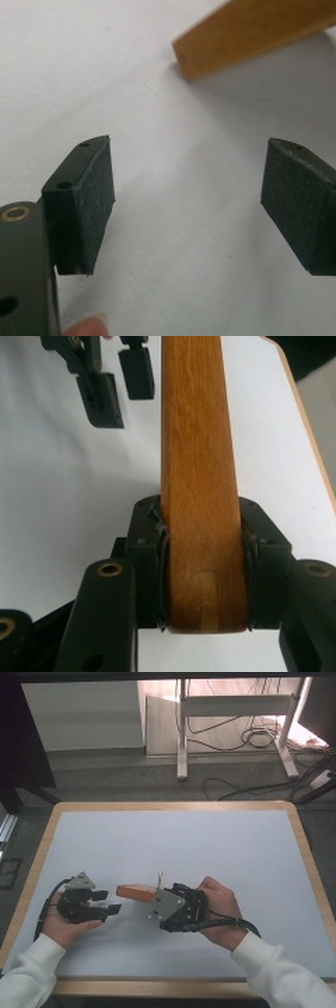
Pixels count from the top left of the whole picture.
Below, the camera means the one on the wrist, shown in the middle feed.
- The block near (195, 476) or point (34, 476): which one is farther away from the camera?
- Point (34, 476)
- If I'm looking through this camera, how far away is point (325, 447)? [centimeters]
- ~173.6 cm
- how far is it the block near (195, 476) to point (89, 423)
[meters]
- ~0.183 m
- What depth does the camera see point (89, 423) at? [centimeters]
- ~24.8 cm
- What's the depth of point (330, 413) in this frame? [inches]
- ~66.4 in
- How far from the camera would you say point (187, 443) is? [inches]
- ~3.7 in
